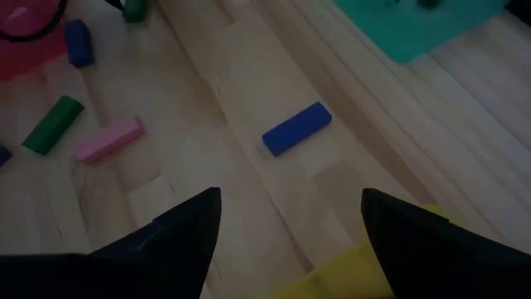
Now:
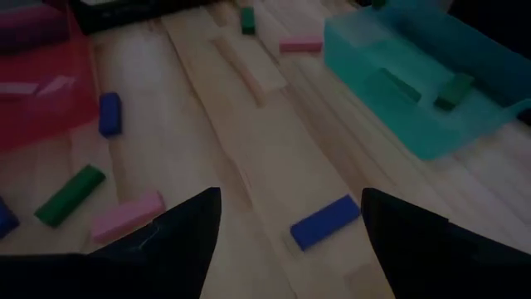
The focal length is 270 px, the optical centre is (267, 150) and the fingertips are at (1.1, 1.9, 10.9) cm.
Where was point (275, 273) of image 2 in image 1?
[250, 177]
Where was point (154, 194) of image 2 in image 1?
[133, 118]
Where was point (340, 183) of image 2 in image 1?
[312, 92]
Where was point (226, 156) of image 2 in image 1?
[201, 78]
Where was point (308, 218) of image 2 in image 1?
[279, 126]
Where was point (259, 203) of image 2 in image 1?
[233, 118]
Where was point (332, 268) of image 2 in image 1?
[302, 170]
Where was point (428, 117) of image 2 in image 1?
[408, 17]
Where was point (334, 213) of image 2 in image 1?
[305, 120]
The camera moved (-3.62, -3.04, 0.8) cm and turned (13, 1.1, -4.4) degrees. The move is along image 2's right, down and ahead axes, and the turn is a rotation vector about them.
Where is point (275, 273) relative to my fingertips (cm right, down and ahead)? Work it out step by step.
In image 1: (250, 177)
Lens distortion: small
With the camera's turn undone = (250, 177) rotated by (-13, -1.1, 4.4) degrees = (239, 240)
Disparity in x = 239 − 275 = -36 px
Pixels from centre = 239 − 267 = -28 px
Depth = (focal length × move right − pixels from centre × move ahead) ÷ disparity = (270 × (-3.62) − (-28) × 0.8) ÷ (-36) = (-977.4 − (-22.4)) ÷ (-36) = -955 ÷ (-36) = 26.5 cm
Right of the camera = (x − centre x) × depth ÷ focal length = (275 − 267) × 26.5 ÷ 270 = 0.8 cm
Down from the camera = (y − centre y) × depth ÷ focal length = (273 − 150) × 26.5 ÷ 270 = 12.1 cm
Offset = (right, down, depth) − fingertips = (0.8, 12.1, 26.5) − (1.1, 1.9, 10.9) = (-0.3, 10.2, 15.6) cm
Between the fingers? no
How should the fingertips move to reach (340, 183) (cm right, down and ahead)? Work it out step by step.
In image 1: (312, 92)
Lens distortion: small
With the camera's turn undone = (312, 92) rotated by (-13, -1.1, 4.4) degrees = (308, 157)
Disparity in x = 308 − 340 = -32 px
Pixels from centre = 308 − 267 = 41 px
Depth = (focal length × move right − pixels from centre × move ahead) ÷ disparity = (270 × (-3.62) − 41 × 0.8) ÷ (-32) = (-977.4 − 32.8) ÷ (-32) = -1010.2 ÷ (-32) = 31.6 cm
Right of the camera = (x − centre x) × depth ÷ focal length = (340 − 267) × 31.6 ÷ 270 = 8.5 cm
Down from the camera = (y − centre y) × depth ÷ focal length = (183 − 150) × 31.6 ÷ 270 = 3.9 cm
Offset = (right, down, depth) − fingertips = (8.5, 3.9, 31.6) − (1.1, 1.9, 10.9) = (7.4, 2.0, 20.7) cm
Between the fingers? no
